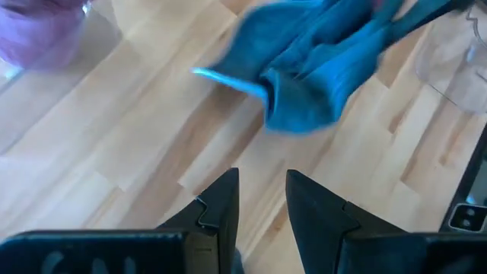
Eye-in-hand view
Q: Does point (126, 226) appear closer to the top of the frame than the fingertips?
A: No.
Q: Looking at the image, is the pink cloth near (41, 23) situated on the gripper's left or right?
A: That's left.
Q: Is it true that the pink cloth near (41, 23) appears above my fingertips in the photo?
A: Yes.
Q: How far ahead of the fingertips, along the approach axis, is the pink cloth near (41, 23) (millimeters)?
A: Looks like 165 millimeters.
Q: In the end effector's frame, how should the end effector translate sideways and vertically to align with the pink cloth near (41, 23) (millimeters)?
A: Shift 210 millimeters left and 80 millimeters up.
